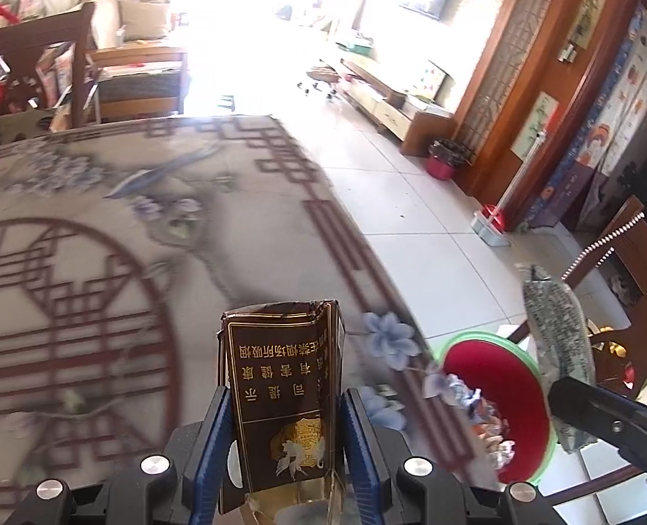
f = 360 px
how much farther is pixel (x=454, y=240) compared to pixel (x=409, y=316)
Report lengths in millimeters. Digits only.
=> 1553
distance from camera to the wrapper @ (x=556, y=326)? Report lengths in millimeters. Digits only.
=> 136
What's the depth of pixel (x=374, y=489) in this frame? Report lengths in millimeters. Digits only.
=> 68
